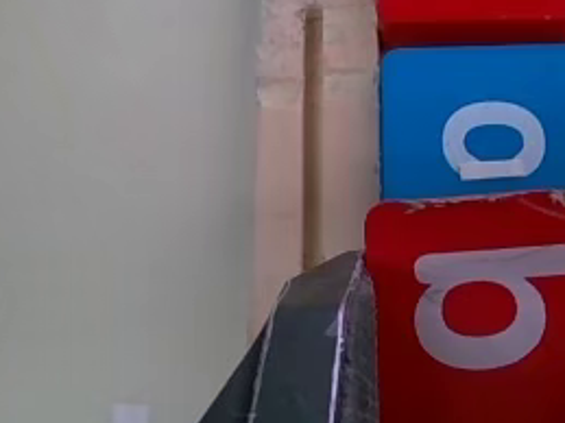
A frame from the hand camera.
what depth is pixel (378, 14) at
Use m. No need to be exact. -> 0.13 m
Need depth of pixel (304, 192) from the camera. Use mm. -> 123 mm
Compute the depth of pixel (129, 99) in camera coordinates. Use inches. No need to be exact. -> 5 in
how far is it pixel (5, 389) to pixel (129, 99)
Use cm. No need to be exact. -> 5 cm
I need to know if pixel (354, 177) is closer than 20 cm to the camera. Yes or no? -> yes
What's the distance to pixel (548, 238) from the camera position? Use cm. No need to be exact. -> 9 cm
